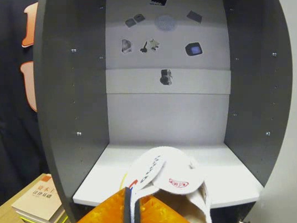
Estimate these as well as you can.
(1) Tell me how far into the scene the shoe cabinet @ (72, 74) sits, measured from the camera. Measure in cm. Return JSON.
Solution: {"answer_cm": 26.6}
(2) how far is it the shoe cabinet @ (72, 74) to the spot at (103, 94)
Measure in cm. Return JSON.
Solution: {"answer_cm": 16.2}
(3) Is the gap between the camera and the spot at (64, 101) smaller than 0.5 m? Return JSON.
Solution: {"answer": true}
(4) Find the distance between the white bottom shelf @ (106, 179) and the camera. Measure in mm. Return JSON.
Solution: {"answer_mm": 288}
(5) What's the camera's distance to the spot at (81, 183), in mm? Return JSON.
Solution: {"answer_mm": 276}
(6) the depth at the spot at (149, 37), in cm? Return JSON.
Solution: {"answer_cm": 43.8}
